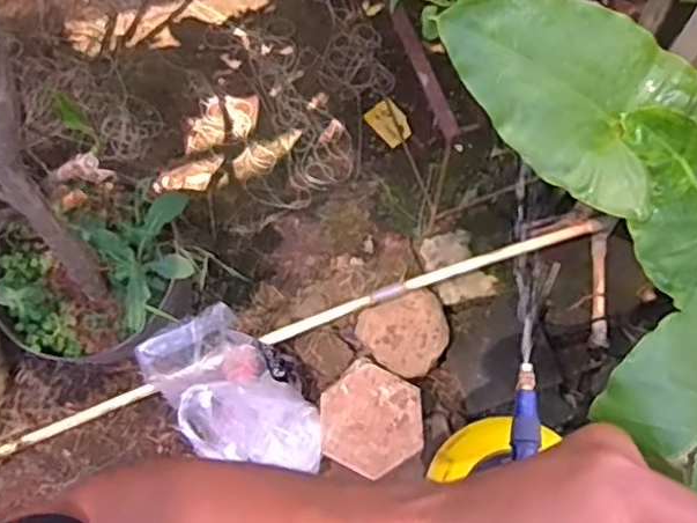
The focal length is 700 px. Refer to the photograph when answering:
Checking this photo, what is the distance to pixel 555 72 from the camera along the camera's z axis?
0.902 metres

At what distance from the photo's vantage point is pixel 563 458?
233 millimetres

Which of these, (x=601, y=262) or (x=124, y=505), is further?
(x=601, y=262)

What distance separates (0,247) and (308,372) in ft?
2.161

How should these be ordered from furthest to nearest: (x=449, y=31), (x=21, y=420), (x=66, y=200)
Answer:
(x=21, y=420), (x=66, y=200), (x=449, y=31)

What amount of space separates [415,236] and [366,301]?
214 mm

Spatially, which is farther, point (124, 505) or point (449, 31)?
point (449, 31)

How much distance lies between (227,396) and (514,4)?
2.639 ft

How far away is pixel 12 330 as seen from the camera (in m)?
1.388

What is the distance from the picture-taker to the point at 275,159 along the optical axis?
67.75 inches

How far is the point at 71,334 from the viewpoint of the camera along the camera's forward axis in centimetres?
138.9

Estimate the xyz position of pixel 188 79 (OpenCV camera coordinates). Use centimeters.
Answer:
(-40.9, -46.8, 182.7)

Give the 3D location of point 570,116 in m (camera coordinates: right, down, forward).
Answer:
(0.292, -0.191, 0.914)

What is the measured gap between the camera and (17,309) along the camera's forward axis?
1.343 m

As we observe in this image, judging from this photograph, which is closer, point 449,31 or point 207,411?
point 449,31

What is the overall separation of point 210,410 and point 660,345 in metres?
0.800

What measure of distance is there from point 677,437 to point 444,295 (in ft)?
2.738

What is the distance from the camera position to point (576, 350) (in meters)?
1.461

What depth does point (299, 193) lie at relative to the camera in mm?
1689

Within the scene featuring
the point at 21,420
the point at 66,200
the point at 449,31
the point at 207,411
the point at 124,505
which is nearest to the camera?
the point at 124,505

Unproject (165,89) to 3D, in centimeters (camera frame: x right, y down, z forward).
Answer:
(-46.5, -43.8, 181.8)

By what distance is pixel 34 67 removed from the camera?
186.1 cm

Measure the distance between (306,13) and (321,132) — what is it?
1.123 ft
